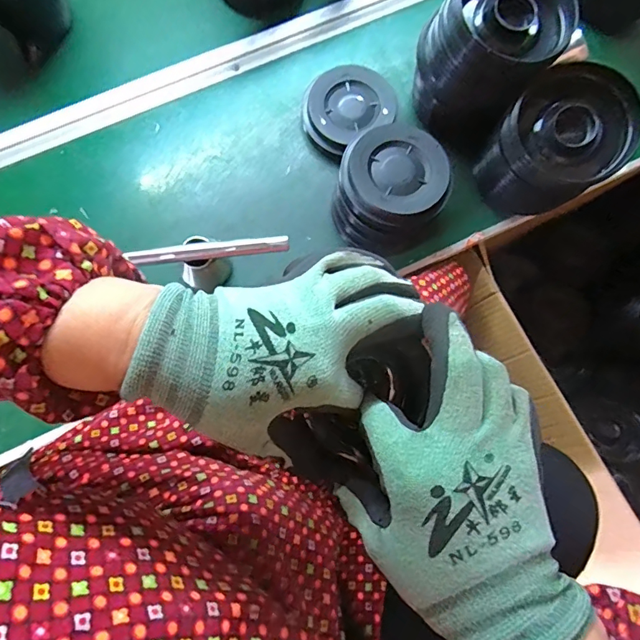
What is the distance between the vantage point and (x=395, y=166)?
0.50m

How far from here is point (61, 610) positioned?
0.20m

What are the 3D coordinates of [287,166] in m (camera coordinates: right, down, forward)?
(-0.041, -0.196, 0.578)

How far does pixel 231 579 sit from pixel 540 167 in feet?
1.60

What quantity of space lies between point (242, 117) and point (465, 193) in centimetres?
30.5

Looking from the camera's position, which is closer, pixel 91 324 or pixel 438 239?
pixel 91 324

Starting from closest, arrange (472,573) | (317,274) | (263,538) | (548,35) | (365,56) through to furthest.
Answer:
(472,573) → (317,274) → (263,538) → (548,35) → (365,56)

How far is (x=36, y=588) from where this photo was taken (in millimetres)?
198

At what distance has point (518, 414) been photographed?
0.23 metres

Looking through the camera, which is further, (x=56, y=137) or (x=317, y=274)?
(x=56, y=137)

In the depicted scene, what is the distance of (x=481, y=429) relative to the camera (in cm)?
21.4

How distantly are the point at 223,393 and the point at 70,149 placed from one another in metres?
0.51

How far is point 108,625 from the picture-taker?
0.20 meters

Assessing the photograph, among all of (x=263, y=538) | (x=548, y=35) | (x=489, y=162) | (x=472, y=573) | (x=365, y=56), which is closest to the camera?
(x=472, y=573)

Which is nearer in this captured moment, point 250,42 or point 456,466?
point 456,466

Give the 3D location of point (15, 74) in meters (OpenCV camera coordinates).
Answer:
(-0.397, -0.320, 0.589)

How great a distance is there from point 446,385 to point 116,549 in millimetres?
188

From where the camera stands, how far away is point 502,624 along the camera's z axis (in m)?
0.19

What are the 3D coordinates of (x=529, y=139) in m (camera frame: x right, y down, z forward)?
(0.225, -0.194, 0.486)

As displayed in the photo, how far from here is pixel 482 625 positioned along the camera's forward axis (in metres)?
0.20

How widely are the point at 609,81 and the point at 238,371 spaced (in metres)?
0.48

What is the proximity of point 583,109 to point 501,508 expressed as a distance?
0.43 metres

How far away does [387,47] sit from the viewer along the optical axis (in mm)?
613
